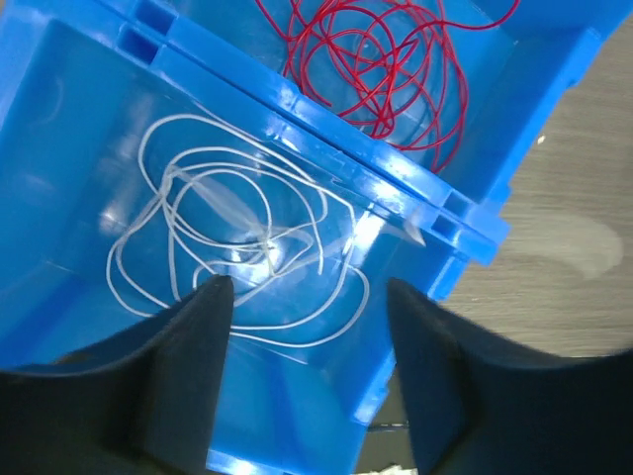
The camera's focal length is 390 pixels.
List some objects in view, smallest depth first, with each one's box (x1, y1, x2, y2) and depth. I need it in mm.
1. blue plastic bin: [0, 0, 507, 474], 160 mm
2. red wire: [255, 0, 520, 173], 249 mm
3. blue plastic bin: [101, 0, 633, 214], 255 mm
4. white cable: [106, 114, 370, 348], 267 mm

